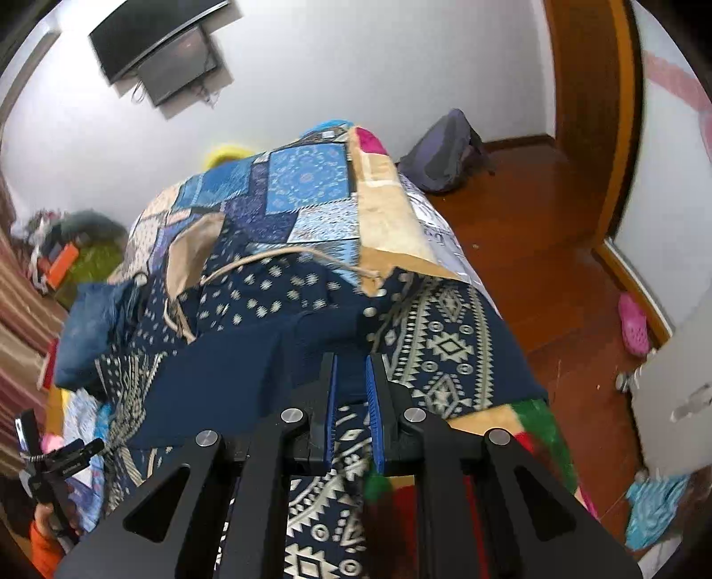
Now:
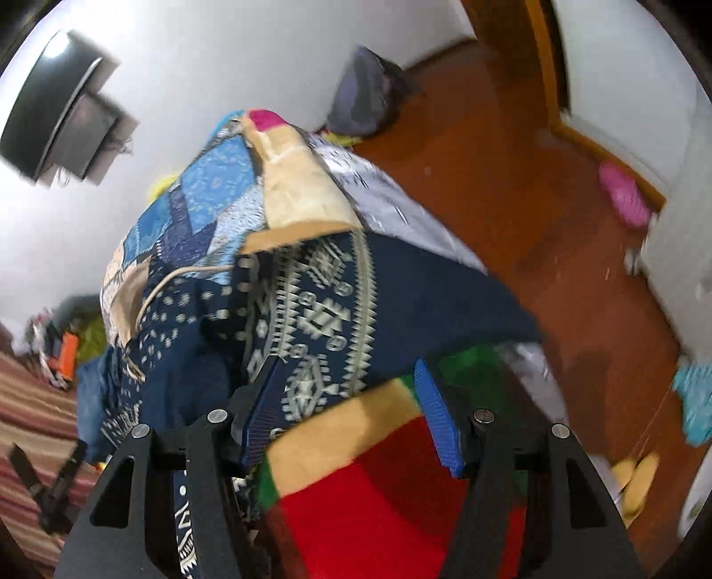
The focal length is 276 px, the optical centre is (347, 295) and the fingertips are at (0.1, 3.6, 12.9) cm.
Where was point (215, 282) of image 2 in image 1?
[340, 277]
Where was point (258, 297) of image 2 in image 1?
[396, 309]
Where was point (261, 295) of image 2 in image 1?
[399, 308]
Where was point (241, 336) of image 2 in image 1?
[370, 337]
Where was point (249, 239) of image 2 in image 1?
[361, 250]
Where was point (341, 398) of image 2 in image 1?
[473, 410]
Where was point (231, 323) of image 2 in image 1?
[370, 323]
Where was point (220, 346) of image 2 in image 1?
[359, 340]
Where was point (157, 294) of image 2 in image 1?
[262, 259]
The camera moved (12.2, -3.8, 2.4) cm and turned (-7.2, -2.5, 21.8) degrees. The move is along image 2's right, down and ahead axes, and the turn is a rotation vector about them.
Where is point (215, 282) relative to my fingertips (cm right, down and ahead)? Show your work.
In image 1: (340, 277)
Lens distortion: too large to triangulate
Depth by eye ≈ 24.2 cm
Right of the camera ≈ -12.7 cm
Down from the camera ≈ -1.3 cm
Offset = (right, down, depth) − fingertips = (-12.7, -1.3, 24.2) − (0.1, 3.6, 12.9) = (-12.8, -4.9, 11.3) cm
Between the fingers? no
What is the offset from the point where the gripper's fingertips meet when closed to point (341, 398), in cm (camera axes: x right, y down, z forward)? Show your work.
In image 1: (473, 410)
Lens distortion: too large to triangulate
Depth by eye ≈ 15.1 cm
Right of the camera ≈ -0.3 cm
Down from the camera ≈ 5.9 cm
Offset = (right, down, depth) − fingertips = (-0.3, 5.9, 15.1) − (0.1, 3.6, 12.9) = (-0.4, 2.3, 2.2) cm
Between the fingers? no
